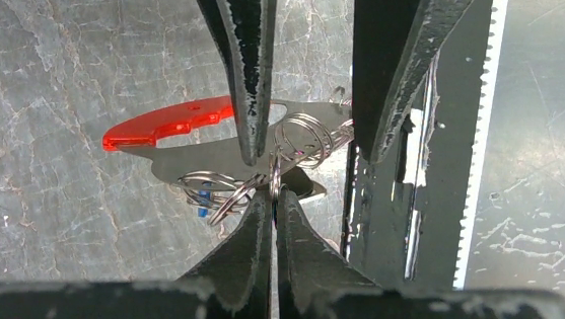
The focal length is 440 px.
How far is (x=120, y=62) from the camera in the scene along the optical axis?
1.116 ft

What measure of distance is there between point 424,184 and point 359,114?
307 millimetres

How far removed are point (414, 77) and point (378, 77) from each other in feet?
0.034

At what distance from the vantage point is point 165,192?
1.229 feet

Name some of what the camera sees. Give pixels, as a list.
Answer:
- keyring (169, 123)

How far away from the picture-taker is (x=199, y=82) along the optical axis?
1.164 feet

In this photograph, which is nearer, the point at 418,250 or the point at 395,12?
the point at 395,12

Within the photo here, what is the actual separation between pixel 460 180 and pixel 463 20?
147 mm

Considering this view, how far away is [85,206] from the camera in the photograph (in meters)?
0.365

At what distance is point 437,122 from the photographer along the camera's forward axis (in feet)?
1.305

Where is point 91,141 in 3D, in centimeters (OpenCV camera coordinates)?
(-15.4, -1.5, 35.2)

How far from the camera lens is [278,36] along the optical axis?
357mm

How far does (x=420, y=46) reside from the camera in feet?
0.318

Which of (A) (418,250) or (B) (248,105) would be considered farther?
(A) (418,250)

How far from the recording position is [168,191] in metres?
0.375

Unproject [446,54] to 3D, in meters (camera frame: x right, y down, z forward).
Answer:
(0.145, -0.093, 0.383)

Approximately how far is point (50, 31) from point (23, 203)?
0.459 feet

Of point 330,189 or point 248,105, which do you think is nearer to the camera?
point 248,105
